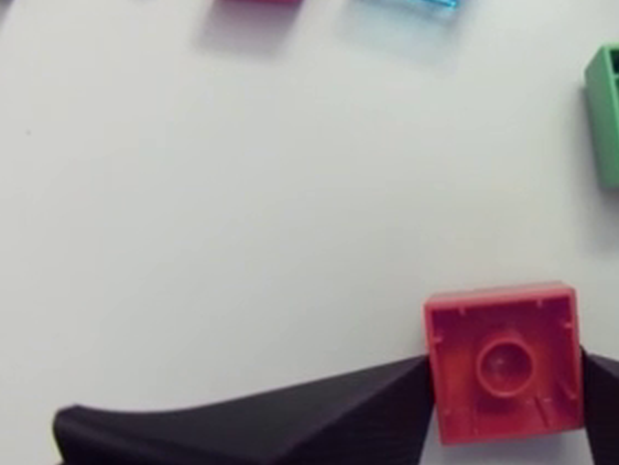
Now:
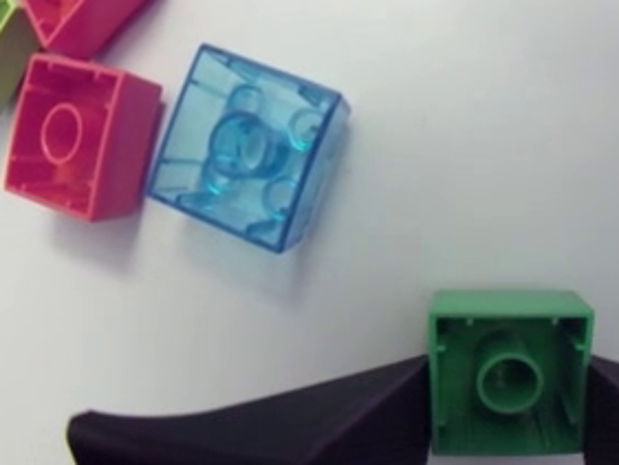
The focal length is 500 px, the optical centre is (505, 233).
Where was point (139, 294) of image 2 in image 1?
[287, 71]
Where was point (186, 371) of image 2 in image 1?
[323, 139]
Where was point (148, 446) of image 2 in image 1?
on the gripper
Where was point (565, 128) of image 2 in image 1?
out of view
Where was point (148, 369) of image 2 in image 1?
[281, 143]
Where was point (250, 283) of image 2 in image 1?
[403, 51]
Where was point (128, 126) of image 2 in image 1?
out of view
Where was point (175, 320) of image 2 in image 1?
[321, 90]
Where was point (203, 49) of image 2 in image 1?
out of view
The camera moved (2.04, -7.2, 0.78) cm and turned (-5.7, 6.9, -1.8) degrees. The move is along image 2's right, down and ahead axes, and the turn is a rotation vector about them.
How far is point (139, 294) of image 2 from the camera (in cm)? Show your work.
In image 1: (287, 71)
Lens distortion: too large to triangulate
Depth by eye ≈ 10.0 cm
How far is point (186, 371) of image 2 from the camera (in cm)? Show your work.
In image 1: (323, 139)
Lens distortion: too large to triangulate
Depth by eye ≈ 10.4 cm
